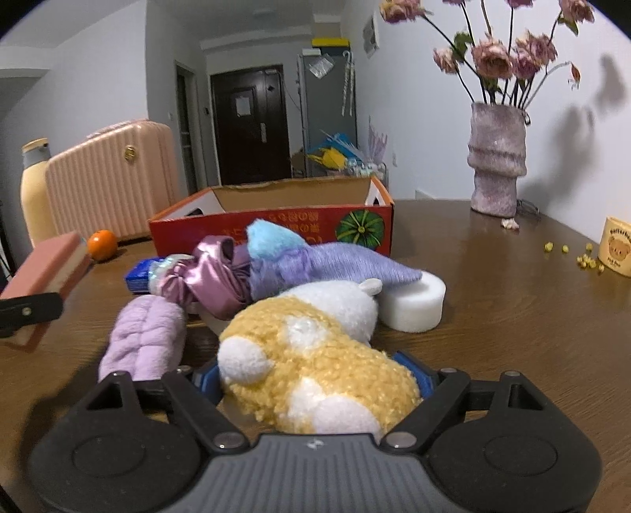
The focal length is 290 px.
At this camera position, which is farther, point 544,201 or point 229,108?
point 229,108

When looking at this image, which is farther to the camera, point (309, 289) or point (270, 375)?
point (309, 289)

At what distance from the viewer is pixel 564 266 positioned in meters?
0.314

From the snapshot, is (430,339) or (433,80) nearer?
(430,339)

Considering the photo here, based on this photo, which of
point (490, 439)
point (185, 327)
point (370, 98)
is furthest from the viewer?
point (370, 98)

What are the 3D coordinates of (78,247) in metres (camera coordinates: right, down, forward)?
(-0.181, -0.028, 0.167)

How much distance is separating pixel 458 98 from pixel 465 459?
122.2cm

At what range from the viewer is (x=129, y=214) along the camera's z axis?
465mm

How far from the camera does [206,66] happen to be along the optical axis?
3.377 metres

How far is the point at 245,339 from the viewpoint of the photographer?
0.102 m

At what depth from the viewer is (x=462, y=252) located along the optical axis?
1.195 feet

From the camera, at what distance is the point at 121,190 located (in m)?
0.441

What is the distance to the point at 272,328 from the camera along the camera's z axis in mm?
105

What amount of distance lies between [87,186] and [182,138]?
3366mm

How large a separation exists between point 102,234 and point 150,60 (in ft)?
8.908

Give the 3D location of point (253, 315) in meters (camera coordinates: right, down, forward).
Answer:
(-0.024, 0.012, 0.112)

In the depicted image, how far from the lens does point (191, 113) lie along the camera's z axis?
3.229 m

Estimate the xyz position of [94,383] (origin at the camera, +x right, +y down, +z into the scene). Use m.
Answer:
(-0.188, 0.083, 0.185)

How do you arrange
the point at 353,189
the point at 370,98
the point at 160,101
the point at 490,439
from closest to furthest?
the point at 490,439, the point at 353,189, the point at 370,98, the point at 160,101

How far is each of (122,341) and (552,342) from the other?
13.59 inches

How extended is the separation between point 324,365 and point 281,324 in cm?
2.3

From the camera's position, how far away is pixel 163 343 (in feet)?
0.563

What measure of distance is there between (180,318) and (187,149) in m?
3.873
